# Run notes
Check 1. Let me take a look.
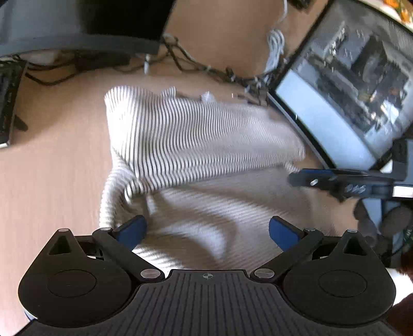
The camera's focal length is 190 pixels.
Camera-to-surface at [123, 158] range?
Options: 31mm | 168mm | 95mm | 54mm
168mm

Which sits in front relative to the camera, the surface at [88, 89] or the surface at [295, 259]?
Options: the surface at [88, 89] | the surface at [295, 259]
the surface at [295, 259]

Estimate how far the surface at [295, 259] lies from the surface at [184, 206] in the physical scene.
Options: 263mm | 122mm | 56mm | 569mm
122mm

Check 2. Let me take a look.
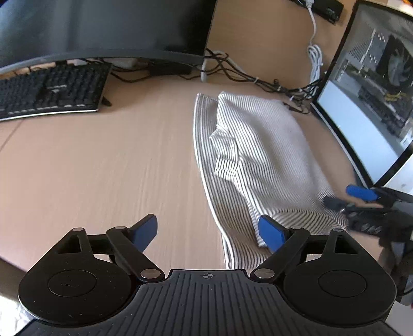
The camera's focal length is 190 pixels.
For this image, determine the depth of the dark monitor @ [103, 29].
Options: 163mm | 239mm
239mm

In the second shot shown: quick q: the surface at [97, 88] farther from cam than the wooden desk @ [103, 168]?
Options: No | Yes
Yes

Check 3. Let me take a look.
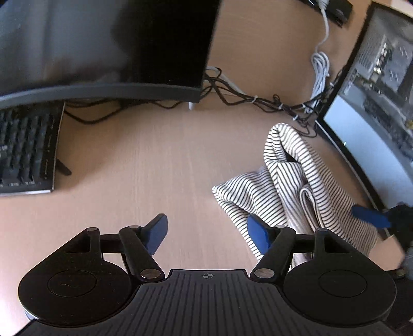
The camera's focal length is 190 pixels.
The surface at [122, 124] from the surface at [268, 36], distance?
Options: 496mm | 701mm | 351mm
351mm

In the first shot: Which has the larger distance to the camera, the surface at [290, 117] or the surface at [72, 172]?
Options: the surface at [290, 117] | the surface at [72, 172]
the surface at [290, 117]

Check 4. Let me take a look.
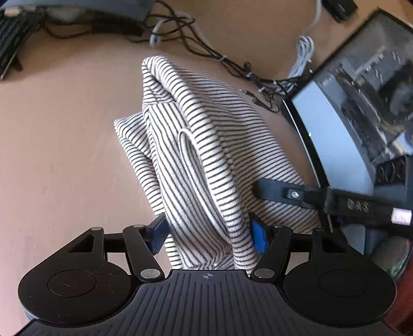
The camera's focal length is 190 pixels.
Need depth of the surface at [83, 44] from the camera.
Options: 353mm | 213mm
213mm

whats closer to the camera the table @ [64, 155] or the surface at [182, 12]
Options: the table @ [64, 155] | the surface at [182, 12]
the table @ [64, 155]

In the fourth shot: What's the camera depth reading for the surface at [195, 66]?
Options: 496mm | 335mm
335mm

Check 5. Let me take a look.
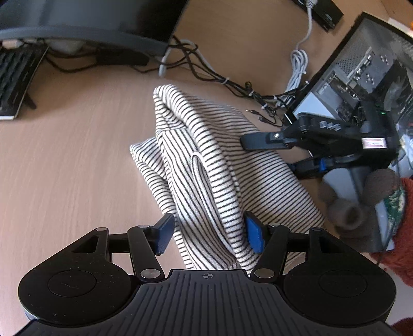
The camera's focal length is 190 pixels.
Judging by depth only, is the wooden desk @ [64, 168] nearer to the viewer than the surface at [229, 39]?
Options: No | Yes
Yes

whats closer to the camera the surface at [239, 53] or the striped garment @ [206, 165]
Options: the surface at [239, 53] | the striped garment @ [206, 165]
the striped garment @ [206, 165]

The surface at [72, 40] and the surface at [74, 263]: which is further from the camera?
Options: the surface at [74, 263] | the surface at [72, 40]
the surface at [72, 40]

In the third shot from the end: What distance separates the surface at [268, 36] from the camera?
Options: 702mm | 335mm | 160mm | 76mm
335mm

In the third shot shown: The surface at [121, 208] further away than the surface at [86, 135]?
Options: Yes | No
No

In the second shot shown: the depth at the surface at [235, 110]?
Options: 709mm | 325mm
325mm

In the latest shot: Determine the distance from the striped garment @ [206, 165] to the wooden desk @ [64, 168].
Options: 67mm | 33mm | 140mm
140mm

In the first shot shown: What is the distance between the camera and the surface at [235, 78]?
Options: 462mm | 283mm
462mm

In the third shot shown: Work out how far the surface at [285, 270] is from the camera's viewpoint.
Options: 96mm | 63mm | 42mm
63mm

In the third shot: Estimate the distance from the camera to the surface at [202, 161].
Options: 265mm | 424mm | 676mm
265mm

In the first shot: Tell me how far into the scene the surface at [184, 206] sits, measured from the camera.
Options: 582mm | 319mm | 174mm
174mm

